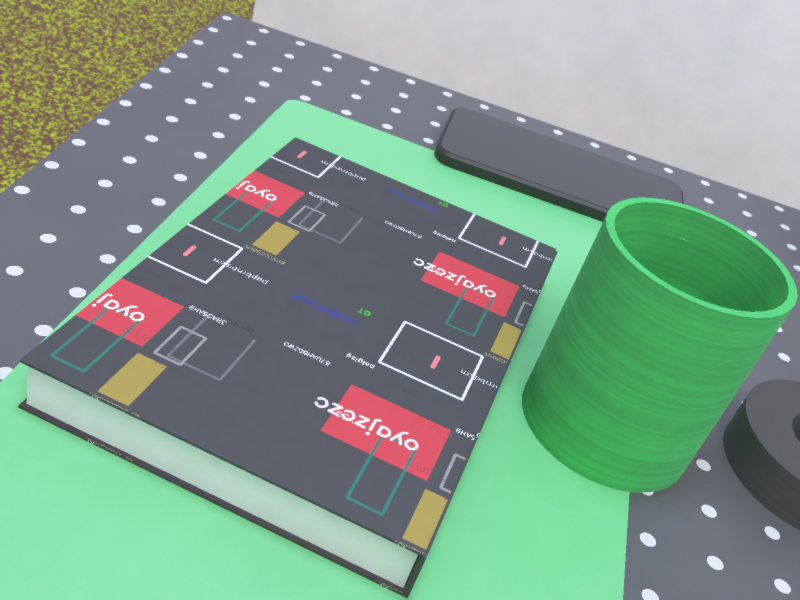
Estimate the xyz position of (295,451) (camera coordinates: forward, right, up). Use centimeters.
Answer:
(27.5, -3.1, -4.5)

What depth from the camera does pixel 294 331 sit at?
31.9cm

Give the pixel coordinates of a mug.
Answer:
[653,343]

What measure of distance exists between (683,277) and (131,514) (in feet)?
0.71

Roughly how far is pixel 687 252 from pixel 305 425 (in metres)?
0.16

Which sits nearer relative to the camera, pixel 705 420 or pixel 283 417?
pixel 283 417

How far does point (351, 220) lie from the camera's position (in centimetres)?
38.7

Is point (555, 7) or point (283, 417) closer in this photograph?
point (283, 417)

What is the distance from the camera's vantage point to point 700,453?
0.36 meters

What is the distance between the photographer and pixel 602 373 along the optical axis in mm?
309

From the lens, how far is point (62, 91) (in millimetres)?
2048

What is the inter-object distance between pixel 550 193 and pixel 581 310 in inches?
7.30

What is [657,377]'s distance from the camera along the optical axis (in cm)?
30.0

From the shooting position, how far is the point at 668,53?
2.149ft

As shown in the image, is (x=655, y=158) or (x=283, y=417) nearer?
(x=283, y=417)

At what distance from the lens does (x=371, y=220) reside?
39.1 centimetres

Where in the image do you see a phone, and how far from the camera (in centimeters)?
(544,166), 50.9 centimeters

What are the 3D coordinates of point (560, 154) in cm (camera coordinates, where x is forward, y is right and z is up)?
(52.8, 9.2, 8.4)

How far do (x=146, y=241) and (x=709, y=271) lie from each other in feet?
0.72
